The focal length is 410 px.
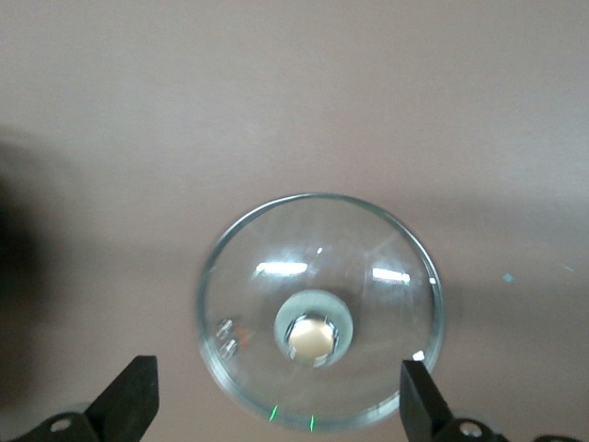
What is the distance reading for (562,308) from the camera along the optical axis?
381 millimetres

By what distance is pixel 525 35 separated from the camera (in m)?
0.354

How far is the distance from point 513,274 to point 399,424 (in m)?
0.190

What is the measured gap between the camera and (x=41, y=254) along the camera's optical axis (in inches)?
17.02

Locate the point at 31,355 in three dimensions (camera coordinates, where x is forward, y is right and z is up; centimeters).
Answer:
(44.9, -28.5, -14.5)

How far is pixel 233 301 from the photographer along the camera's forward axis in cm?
41.6

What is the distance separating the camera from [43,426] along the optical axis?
4.16 inches

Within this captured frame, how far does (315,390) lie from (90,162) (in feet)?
1.058

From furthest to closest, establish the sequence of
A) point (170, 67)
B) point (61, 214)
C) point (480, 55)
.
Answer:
point (61, 214) → point (170, 67) → point (480, 55)

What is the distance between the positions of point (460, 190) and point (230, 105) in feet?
0.749

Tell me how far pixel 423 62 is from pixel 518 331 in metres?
0.269

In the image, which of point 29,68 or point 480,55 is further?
point 29,68

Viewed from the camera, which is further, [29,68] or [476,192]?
[29,68]

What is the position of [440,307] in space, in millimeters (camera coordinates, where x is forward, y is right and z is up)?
(393, 141, -83)

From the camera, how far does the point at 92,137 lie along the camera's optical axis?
409 mm

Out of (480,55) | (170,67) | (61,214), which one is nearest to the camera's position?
(480,55)

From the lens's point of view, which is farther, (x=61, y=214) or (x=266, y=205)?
(x=61, y=214)

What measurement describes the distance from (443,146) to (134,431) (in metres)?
0.335

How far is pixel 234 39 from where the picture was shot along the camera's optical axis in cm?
38.2

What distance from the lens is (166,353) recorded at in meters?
0.432

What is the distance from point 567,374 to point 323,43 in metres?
0.392

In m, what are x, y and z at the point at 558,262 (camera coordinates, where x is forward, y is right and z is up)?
(0.376, 0.247, -0.039)

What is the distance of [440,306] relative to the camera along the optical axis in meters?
0.393
